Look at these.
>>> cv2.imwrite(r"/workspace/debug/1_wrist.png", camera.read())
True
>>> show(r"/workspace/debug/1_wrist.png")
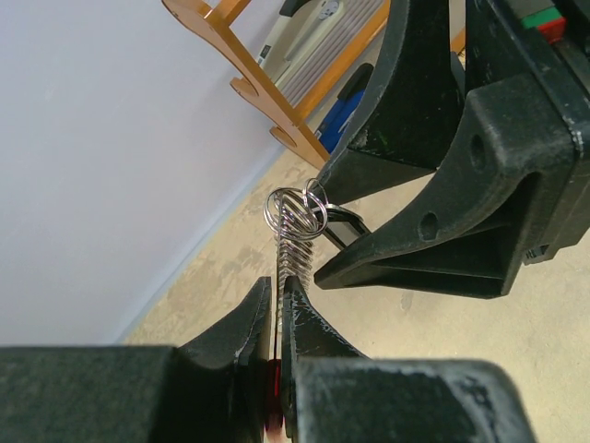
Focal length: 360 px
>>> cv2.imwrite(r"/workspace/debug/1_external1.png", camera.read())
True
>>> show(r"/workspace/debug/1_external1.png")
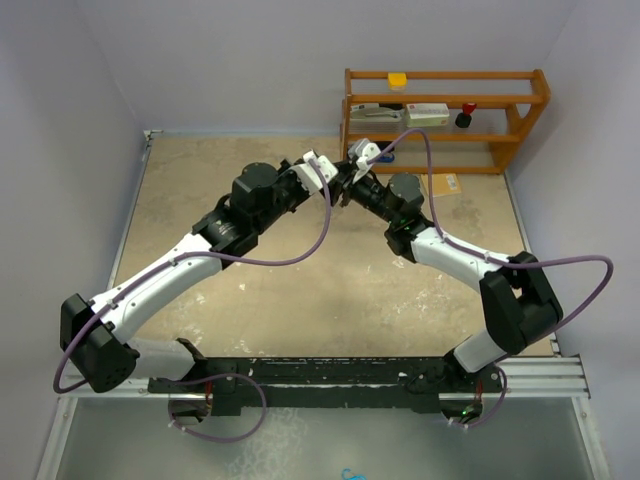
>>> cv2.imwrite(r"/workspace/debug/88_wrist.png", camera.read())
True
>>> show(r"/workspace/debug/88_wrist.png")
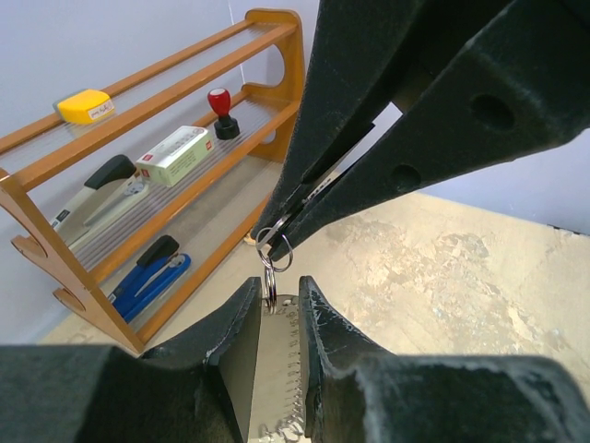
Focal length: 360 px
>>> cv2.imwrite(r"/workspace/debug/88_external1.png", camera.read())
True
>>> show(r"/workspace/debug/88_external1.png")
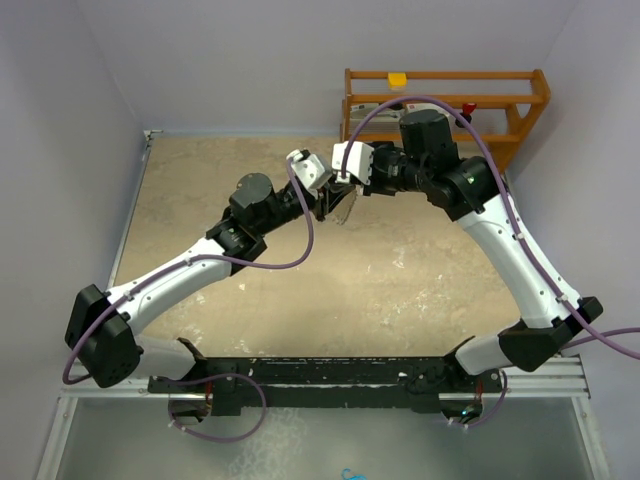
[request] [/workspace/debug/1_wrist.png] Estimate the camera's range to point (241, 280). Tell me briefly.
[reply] Depth: 559 mm.
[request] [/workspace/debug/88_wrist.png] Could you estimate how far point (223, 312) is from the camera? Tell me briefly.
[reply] Roughly 103 mm from the viewpoint.
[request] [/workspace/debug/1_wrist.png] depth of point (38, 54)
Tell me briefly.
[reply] The camera is 404 mm from point (38, 54).
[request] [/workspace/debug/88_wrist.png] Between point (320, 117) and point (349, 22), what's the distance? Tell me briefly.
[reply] I'd say 28 mm.
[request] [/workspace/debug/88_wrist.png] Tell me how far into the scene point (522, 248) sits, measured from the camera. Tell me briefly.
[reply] Roughly 573 mm.
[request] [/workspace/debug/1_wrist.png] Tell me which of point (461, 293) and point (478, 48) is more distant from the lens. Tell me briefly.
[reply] Point (461, 293) lies farther out.
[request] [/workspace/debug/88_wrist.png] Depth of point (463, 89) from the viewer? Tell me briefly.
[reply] 61 mm from the camera.
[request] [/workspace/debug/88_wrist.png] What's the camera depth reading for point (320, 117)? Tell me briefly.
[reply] It's roughly 95 mm from the lens.
